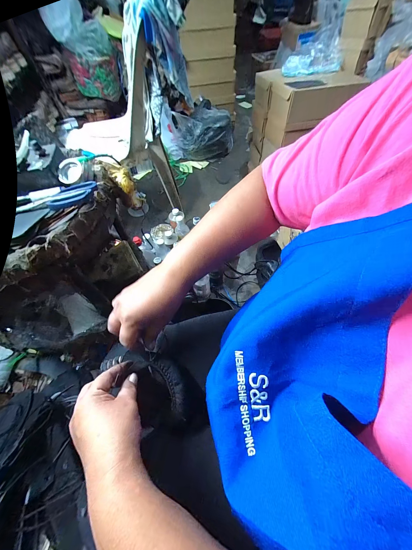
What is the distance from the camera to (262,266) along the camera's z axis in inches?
31.88

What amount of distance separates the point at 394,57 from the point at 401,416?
1.119 m

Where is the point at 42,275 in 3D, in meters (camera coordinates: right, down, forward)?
(-0.263, 0.001, 0.331)

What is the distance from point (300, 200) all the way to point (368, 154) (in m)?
0.082

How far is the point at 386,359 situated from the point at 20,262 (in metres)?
0.424

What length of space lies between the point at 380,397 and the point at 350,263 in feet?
0.288

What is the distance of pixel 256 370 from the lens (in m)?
0.176

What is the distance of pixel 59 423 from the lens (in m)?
0.578

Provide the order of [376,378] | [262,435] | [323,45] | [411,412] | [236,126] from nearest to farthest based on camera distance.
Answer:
[411,412] → [376,378] → [262,435] → [323,45] → [236,126]

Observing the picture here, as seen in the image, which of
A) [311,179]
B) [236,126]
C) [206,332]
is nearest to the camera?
[311,179]

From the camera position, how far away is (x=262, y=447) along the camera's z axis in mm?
167

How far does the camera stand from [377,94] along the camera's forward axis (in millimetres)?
159

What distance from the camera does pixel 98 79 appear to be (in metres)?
1.209

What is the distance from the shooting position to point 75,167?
387 mm

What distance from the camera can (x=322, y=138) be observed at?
203 millimetres

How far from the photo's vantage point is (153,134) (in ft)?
2.673

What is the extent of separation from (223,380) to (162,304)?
124 mm

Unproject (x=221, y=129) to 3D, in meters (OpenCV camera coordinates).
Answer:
(0.099, -0.948, 1.346)

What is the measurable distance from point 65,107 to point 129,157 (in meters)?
0.988

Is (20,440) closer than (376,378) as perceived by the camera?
No

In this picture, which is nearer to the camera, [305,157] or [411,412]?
[411,412]

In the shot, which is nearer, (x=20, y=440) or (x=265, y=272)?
(x=20, y=440)

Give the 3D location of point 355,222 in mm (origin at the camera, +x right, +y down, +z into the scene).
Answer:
(115, -40, 158)
